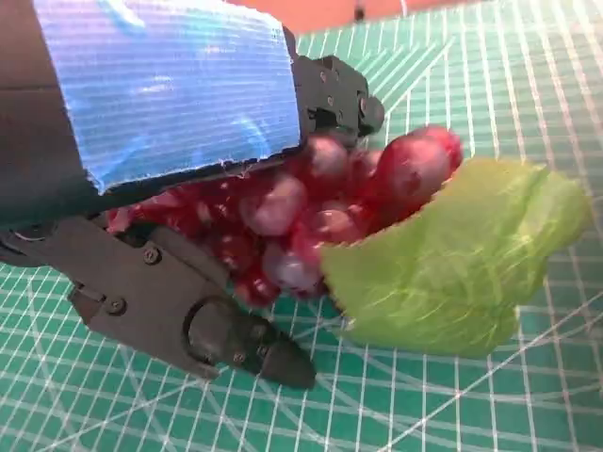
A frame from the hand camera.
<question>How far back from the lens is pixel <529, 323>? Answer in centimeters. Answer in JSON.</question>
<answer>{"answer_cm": 11.9}</answer>
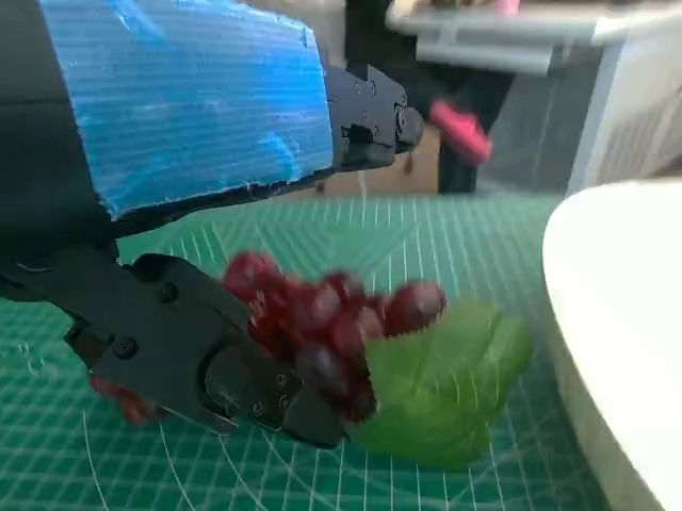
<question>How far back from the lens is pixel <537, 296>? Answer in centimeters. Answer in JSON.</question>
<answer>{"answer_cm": 23.8}</answer>
